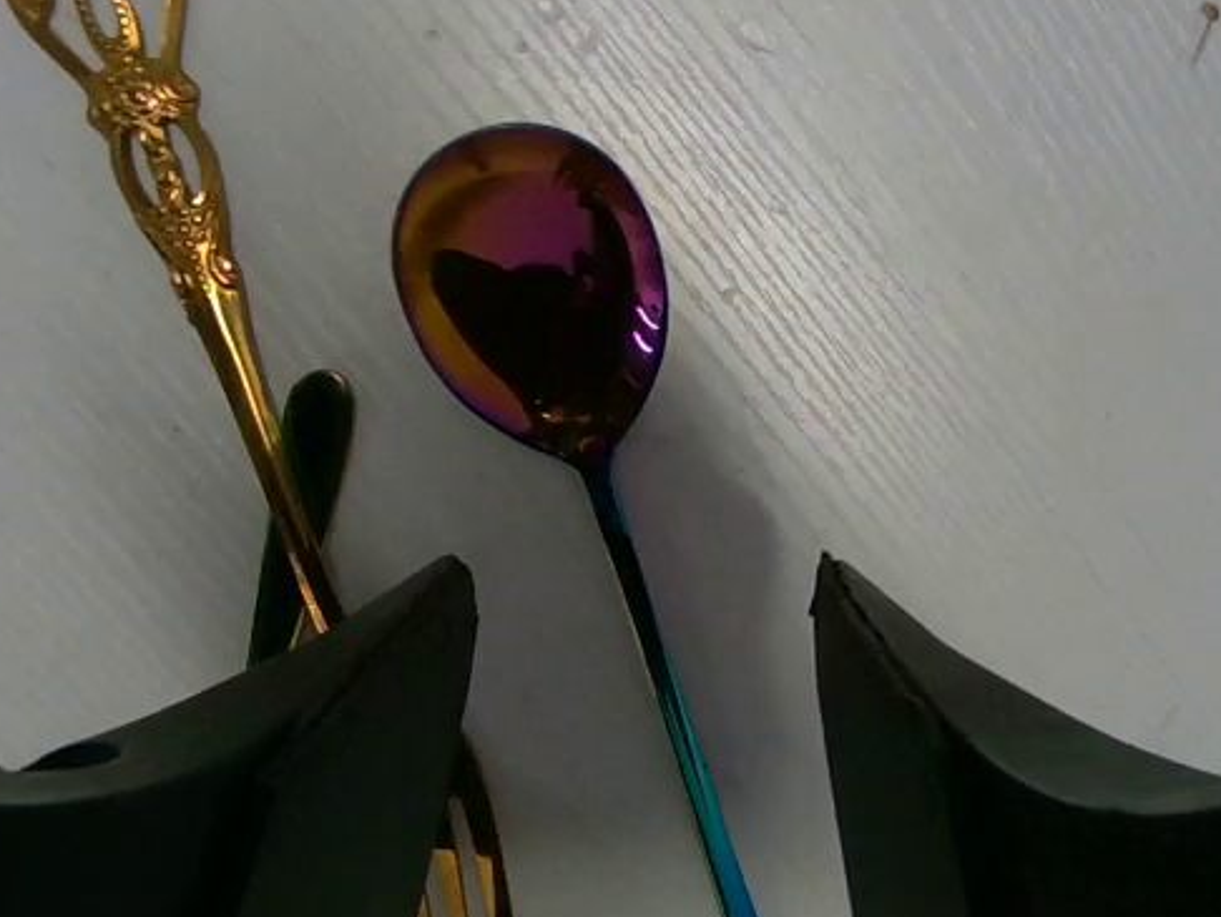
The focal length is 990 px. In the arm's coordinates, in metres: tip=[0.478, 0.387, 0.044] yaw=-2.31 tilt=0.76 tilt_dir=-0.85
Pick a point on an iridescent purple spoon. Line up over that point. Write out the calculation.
Iridescent purple spoon: pixel (533, 290)
Where the gripper would land: (635, 545)
Error right in the image ≈ -0.016 m
Error up in the image ≈ 0.042 m
Image right, in the arm's axes = (cos(yaw), sin(yaw)) = (cos(-2.31), sin(-2.31)) = (-0.674, -0.739)
Image up, in the arm's axes = (-sin(yaw), cos(yaw)) = (0.739, -0.674)
Move = error right × image right + error up × image up = -0.016 × (-0.674, -0.739) + 0.042 × (0.739, -0.674) = (0.042, -0.016) m
Target = tip + move = (0.478, 0.387) + (0.042, -0.016) = (0.520, 0.371) m
Length of the move = √(0.042² + (-0.016)²) = 0.045 m
Lined up already (within 0.02 m)? 0.045 ≥ 0.02, so no
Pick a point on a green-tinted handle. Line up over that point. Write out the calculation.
Green-tinted handle: pixel (312, 440)
Where the gripper would land: (635, 545)
Error right in the image ≈ -0.054 m
Error up in the image ≈ 0.019 m
Image right, in the arm's axes = (cos(yaw), sin(yaw)) = (cos(-2.31), sin(-2.31)) = (-0.674, -0.739)
Image up, in the arm's axes = (-sin(yaw), cos(yaw)) = (0.739, -0.674)
Move = error right × image right + error up × image up = -0.054 × (-0.674, -0.739) + 0.019 × (0.739, -0.674) = (0.050, 0.027) m
Target = tip + move = (0.478, 0.387) + (0.050, 0.027) = (0.528, 0.414) m
Length of the move = √(0.050² + 0.027²) = 0.057 m
Lined up already (within 0.02 m)? 0.057 ≥ 0.02, so no
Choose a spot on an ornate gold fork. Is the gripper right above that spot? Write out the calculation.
Ornate gold fork: pixel (157, 202)
Where the gripper would land: (635, 545)
Error right in the image ≈ -0.076 m
Error up in the image ≈ 0.057 m
Image right, in the arm's axes = (cos(yaw), sin(yaw)) = (cos(-2.31), sin(-2.31)) = (-0.674, -0.739)
Image up, in the arm's axes = (-sin(yaw), cos(yaw)) = (0.739, -0.674)
Move = error right × image right + error up × image up = -0.076 × (-0.674, -0.739) + 0.057 × (0.739, -0.674) = (0.093, 0.018) m
Target = tip + move = (0.478, 0.387) + (0.093, 0.018) = (0.571, 0.405) m
Length of the move = √(0.093² + 0.018²) = 0.095 m
Lined up (within 0.02 m)? 0.095 ≥ 0.02, so no
